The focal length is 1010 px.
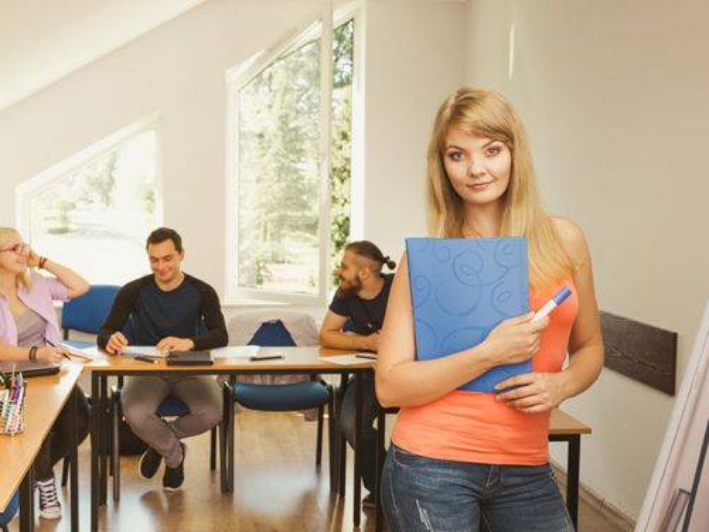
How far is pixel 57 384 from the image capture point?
12.3 feet

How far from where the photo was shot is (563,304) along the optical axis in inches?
60.3

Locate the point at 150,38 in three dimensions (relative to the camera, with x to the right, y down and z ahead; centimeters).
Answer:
(-133, -149, 658)

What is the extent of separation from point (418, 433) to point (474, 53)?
5.54 metres

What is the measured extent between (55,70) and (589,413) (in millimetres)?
3647

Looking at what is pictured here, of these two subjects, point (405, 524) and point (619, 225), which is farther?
point (619, 225)

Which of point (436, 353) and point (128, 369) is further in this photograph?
point (128, 369)

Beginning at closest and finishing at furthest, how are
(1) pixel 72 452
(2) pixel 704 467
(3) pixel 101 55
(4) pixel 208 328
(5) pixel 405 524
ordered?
(2) pixel 704 467
(5) pixel 405 524
(1) pixel 72 452
(4) pixel 208 328
(3) pixel 101 55

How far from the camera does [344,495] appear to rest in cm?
486

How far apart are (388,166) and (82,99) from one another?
206 cm

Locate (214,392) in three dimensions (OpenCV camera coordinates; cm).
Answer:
(-69, 62, 492)

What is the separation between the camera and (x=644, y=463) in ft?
13.8

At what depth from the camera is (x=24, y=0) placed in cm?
384

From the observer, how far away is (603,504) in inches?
182

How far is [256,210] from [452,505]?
549 centimetres

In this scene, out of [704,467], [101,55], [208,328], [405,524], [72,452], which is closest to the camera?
[704,467]

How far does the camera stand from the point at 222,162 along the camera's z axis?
6.68 m

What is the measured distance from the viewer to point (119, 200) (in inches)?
272

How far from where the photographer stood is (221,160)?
6.69m

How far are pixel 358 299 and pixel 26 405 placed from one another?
78.6 inches

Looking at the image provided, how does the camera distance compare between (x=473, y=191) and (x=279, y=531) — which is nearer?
(x=473, y=191)

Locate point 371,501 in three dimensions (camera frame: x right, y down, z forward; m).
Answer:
(0.08, 1.08, 4.63)

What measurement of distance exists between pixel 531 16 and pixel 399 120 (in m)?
1.47
